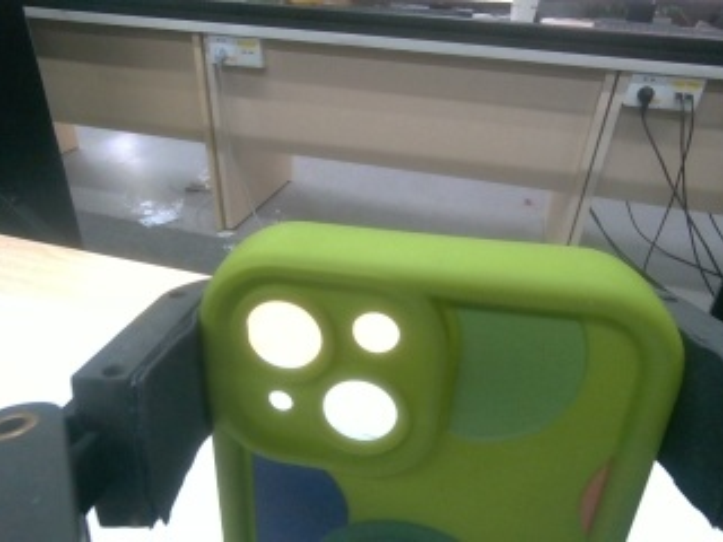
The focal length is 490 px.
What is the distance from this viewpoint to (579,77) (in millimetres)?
1268

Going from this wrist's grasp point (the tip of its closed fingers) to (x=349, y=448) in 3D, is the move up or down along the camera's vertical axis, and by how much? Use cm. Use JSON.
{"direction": "down", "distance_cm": 2.4}

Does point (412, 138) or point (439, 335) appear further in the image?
point (412, 138)

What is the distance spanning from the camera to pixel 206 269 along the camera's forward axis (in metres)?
1.58

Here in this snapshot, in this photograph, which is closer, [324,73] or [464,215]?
[324,73]

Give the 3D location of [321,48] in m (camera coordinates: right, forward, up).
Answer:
(-0.114, 1.411, 0.641)

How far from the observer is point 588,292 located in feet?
0.24

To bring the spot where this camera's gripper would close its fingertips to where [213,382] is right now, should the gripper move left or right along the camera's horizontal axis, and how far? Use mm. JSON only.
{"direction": "left", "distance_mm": 36}

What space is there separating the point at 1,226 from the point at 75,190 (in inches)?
30.72

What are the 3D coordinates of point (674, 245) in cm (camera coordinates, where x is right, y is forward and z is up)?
(94.0, 145.4, 7.8)

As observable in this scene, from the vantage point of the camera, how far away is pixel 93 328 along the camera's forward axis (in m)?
0.34

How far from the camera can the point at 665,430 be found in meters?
0.08

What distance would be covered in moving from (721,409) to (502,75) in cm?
140.1

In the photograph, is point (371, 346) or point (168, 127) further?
point (168, 127)

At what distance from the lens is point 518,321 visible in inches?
2.99

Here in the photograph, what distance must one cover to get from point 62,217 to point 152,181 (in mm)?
886

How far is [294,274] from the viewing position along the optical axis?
77 mm

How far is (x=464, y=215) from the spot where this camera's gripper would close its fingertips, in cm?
194.8

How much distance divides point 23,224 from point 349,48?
3.375 ft

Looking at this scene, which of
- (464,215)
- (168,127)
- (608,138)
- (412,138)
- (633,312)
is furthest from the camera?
(464,215)

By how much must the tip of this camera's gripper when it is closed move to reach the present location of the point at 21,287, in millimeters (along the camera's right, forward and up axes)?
(-285, 286, -7)

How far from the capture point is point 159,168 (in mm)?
2308

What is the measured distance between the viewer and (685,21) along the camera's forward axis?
1421 millimetres

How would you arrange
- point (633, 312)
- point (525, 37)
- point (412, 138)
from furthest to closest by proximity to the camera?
point (412, 138) > point (525, 37) > point (633, 312)

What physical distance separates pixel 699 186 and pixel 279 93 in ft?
4.04

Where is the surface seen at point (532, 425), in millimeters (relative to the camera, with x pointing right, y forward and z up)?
(28, 80, -26)

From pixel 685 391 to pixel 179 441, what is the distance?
80 millimetres
